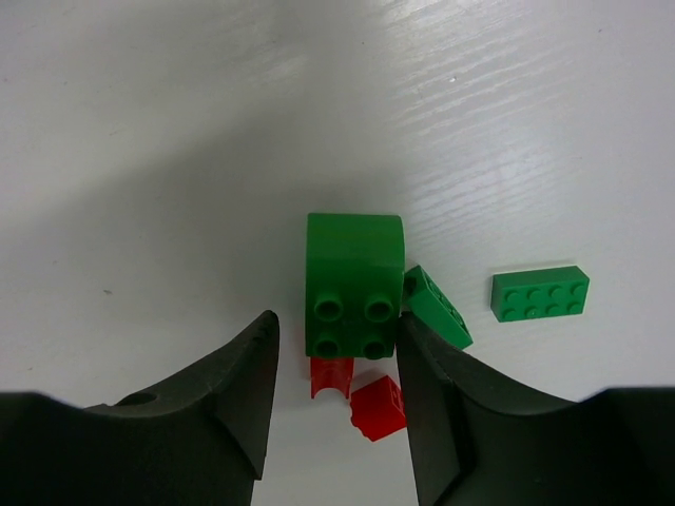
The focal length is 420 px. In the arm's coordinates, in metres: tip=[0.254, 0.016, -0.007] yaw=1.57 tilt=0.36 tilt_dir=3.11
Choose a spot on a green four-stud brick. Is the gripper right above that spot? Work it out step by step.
Green four-stud brick: pixel (353, 269)
Where the gripper would land: (337, 320)
Offset right in the picture: about 0.006 m
Offset up in the picture: about 0.027 m
Picture right, in the arm's axes = (cos(yaw), sin(yaw)) = (cos(1.57), sin(1.57)) = (0.001, 1.000)
Picture up, in the arm's axes = (-sin(yaw), cos(yaw)) = (-1.000, 0.001)
Move = offset right * picture right + offset up * picture up = 0.006 * (0.001, 1.000) + 0.027 * (-1.000, 0.001) = (-0.027, 0.006) m
Target = tip + move = (0.254, 0.016) + (-0.027, 0.006) = (0.227, 0.022) m
Length of the move = sqrt((-0.027)^2 + 0.006^2) = 0.028 m
Lined up (within 0.02 m)? 0.028 >= 0.02, so no
